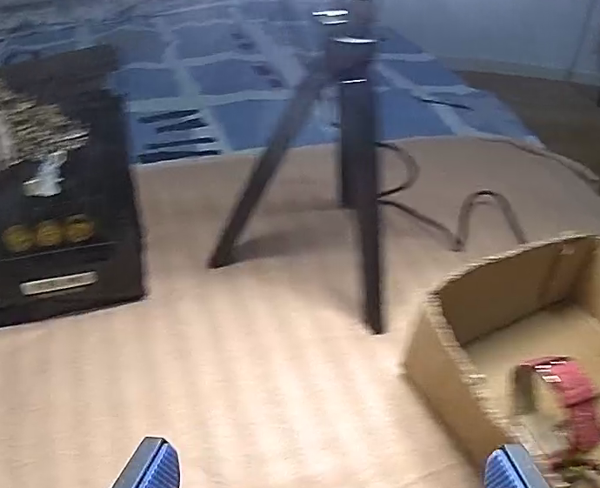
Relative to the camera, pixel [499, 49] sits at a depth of 177.5 centimetres.
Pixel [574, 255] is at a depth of 32.9 centimetres.
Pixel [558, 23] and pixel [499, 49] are 28.2 centimetres apart.
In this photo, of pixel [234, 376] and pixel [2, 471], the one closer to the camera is pixel [2, 471].
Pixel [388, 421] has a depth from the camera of 27.8 centimetres.
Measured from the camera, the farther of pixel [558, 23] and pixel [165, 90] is pixel [558, 23].
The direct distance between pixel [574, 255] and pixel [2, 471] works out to 37.3 centimetres.
